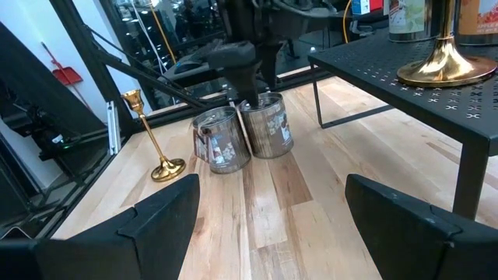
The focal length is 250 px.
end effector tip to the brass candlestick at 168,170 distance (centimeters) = 39.6
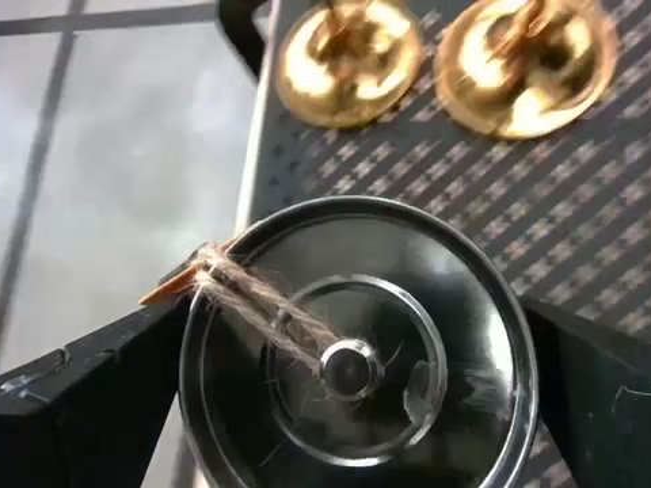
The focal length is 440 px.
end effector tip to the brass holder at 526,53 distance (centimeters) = 13.6
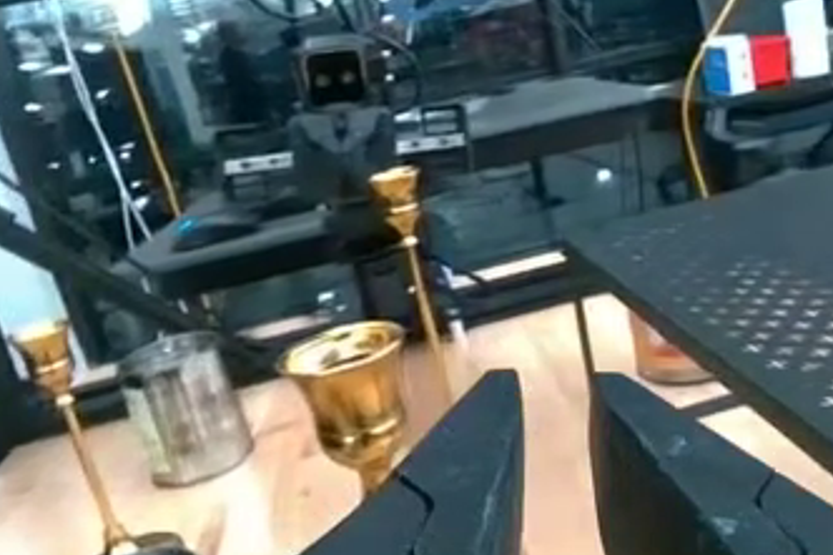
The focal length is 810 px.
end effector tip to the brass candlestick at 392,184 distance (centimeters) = 42.1
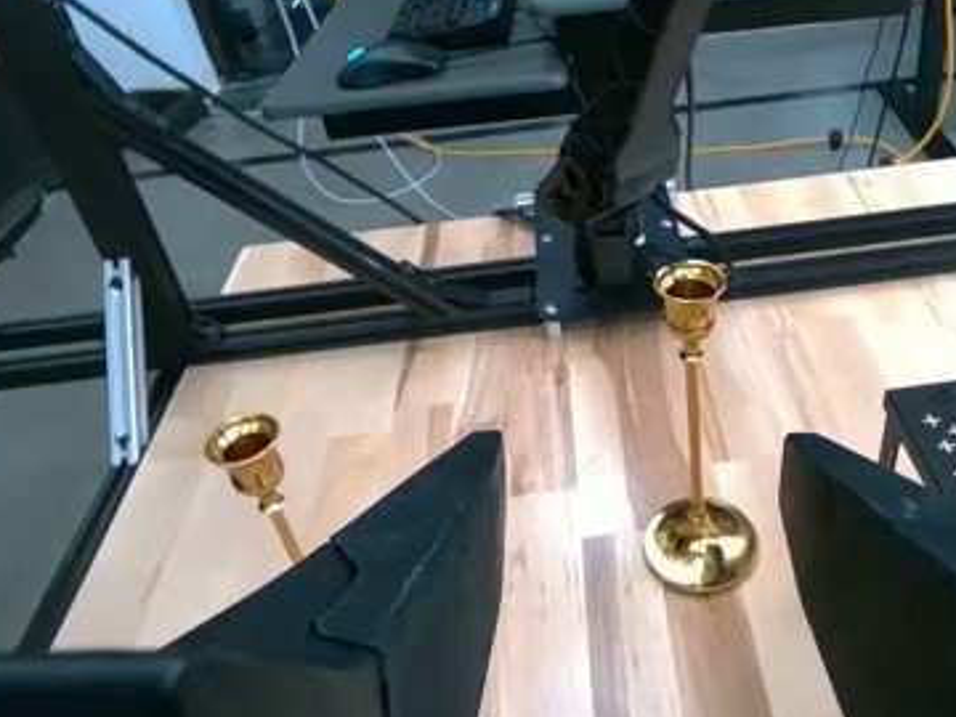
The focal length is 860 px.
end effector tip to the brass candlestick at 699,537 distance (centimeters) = 41.3
